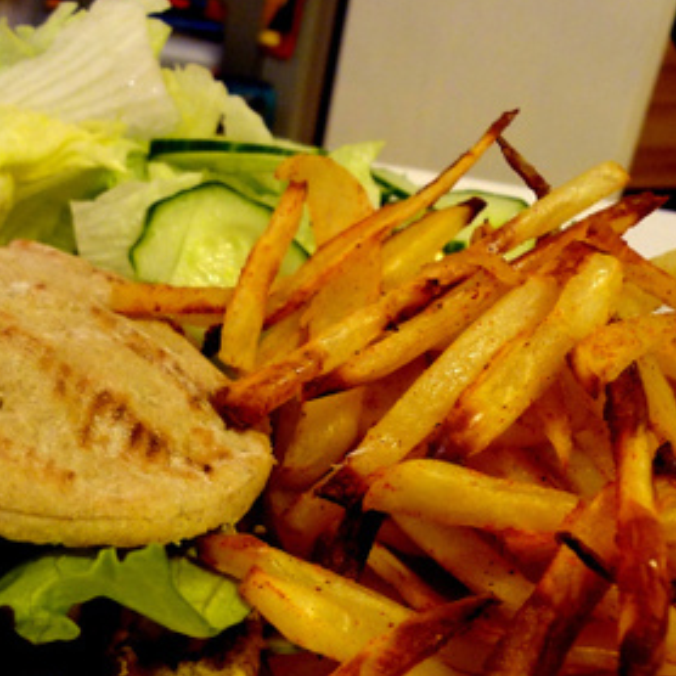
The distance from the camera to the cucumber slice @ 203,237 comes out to 0.364m.
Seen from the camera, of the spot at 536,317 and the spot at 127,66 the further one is the spot at 127,66.
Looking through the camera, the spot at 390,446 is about 0.232m away.
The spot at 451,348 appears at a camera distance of 0.239m.
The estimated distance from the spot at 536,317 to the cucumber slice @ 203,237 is 0.141m.
